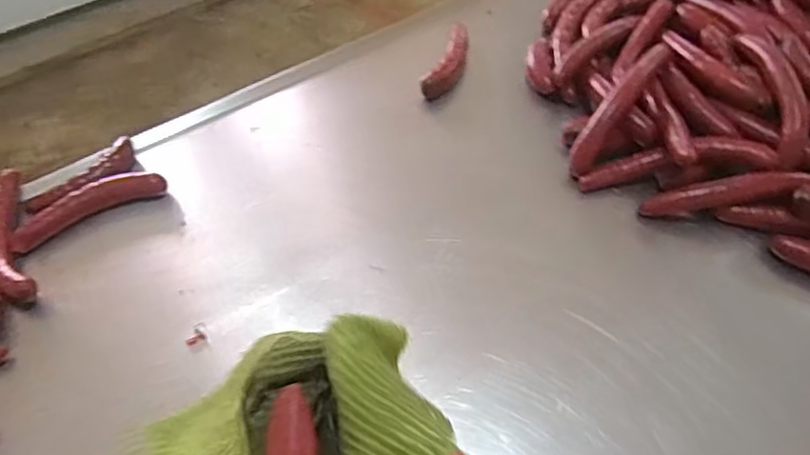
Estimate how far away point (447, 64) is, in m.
1.185
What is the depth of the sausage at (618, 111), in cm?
105.3
